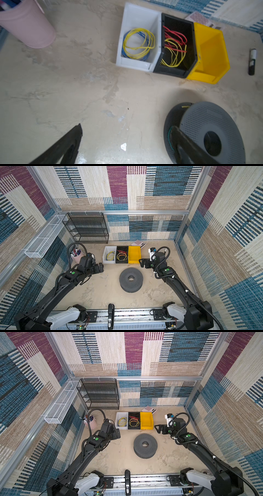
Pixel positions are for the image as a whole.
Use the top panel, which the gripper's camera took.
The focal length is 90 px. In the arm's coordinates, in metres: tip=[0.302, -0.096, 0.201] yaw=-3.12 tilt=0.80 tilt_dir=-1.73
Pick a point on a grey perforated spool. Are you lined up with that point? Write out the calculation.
Grey perforated spool: pixel (206, 122)
Where the gripper would land, going straight down: (113, 118)
Error right in the image ≈ 0.244 m
Error up in the image ≈ -0.008 m
Image right, in the arm's axes = (cos(yaw), sin(yaw)) = (cos(-3.12), sin(-3.12)) = (-1.000, -0.022)
Image up, in the arm's axes = (-sin(yaw), cos(yaw)) = (0.022, -1.000)
Move = error right × image right + error up × image up = 0.244 × (-1.000, -0.022) + (-0.008) × (0.022, -1.000) = (-0.244, 0.003) m
New position = tip + move = (0.302, -0.096) + (-0.244, 0.003) = (0.058, -0.093) m
Length of the move = √((-0.244)² + 0.003²) = 0.244 m
Lined up (within 0.02 m)? 0.244 ≥ 0.02, so no
